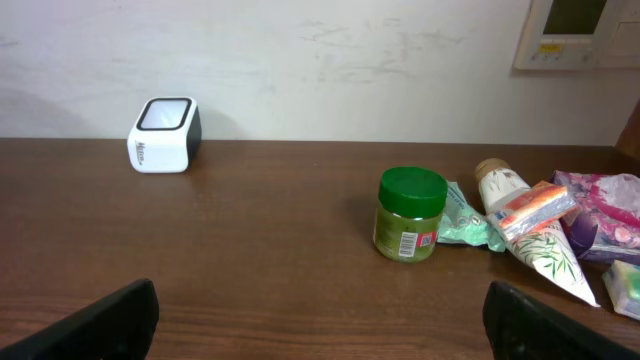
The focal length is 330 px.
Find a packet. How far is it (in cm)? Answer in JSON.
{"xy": [467, 229], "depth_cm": 34.9}
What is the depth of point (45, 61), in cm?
57.0
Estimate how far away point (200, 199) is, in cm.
45.3
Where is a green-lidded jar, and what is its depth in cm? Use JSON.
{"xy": [412, 194], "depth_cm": 30.8}
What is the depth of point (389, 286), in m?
0.321
